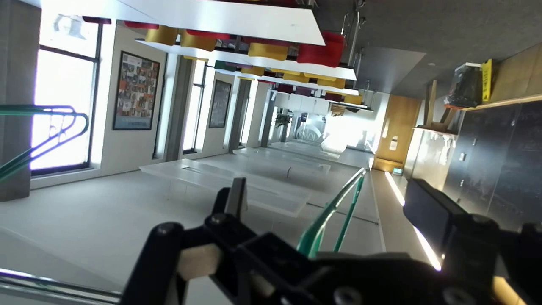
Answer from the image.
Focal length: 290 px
Work out which of the spot at (185,105) and the spot at (146,80) is closer to the camera.
A) the spot at (185,105)
B) the spot at (146,80)
=> B) the spot at (146,80)
Work out which of the spot at (356,149) and the spot at (450,61) is closer to the camera.
A) the spot at (356,149)
B) the spot at (450,61)
=> B) the spot at (450,61)
Work out which of the spot at (89,63) and the spot at (228,91) is closer to the camera.
A) the spot at (89,63)
B) the spot at (228,91)
=> A) the spot at (89,63)
Let me know the depth of the spot at (228,111).
A) 57.2 feet
B) 26.8 feet
=> B) 26.8 feet
